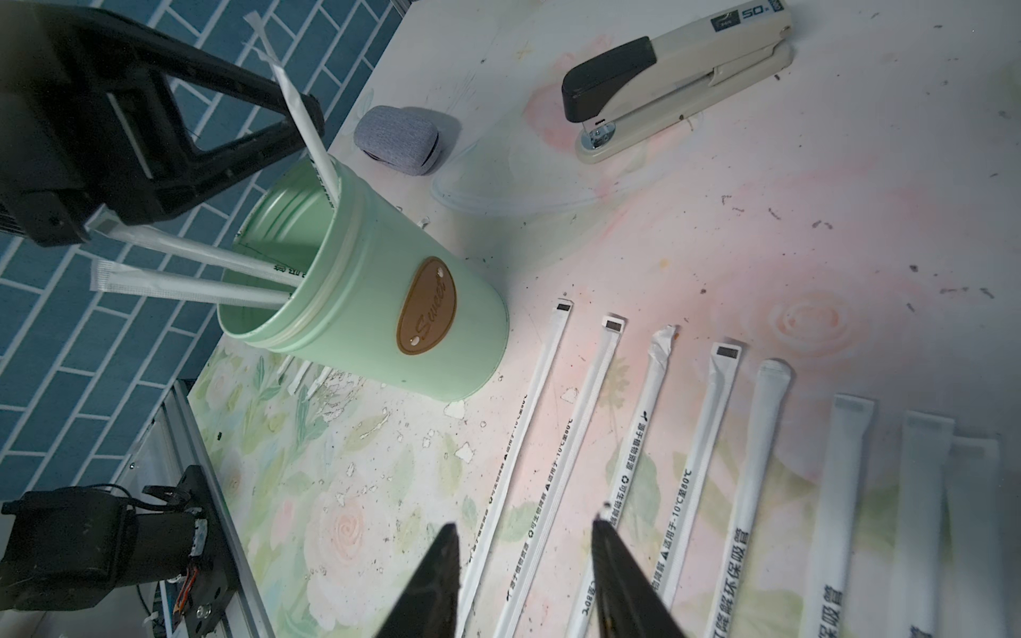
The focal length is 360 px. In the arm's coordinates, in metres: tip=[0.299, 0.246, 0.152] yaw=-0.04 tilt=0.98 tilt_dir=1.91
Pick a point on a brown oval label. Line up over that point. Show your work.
Brown oval label: pixel (427, 306)
Where the gripper would land: (636, 520)
Offset right in the picture ~ -0.089 m
Offset up in the picture ~ 0.109 m
Picture right, in the arm's axes = (cos(yaw), sin(yaw)) = (cos(-0.04), sin(-0.04)) = (0.999, -0.040)
Picture up, in the arm's axes = (-sin(yaw), cos(yaw)) = (0.040, 0.999)
Move = offset right * picture right + offset up * picture up = -0.089 * (0.999, -0.040) + 0.109 * (0.040, 0.999) = (-0.085, 0.112) m
Goal = tip + move = (0.299, 0.246) + (-0.085, 0.112) = (0.214, 0.358) m
Distance to move = sqrt((-0.085)**2 + 0.112**2) = 0.141 m
Lined up to begin with (within 0.02 m)? 0.141 >= 0.02, so no
